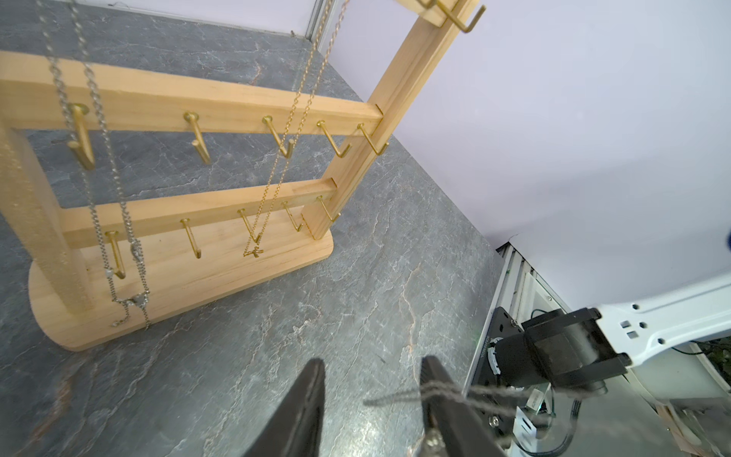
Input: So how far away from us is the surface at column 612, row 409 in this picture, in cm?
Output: 48.7 centimeters
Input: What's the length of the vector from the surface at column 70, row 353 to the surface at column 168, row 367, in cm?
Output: 6.1 centimeters
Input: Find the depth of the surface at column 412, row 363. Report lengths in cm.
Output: 32.4 centimeters
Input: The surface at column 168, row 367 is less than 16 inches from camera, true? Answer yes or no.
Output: yes
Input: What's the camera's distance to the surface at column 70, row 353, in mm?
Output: 189 millimeters
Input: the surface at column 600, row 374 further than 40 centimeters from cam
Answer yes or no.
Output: no
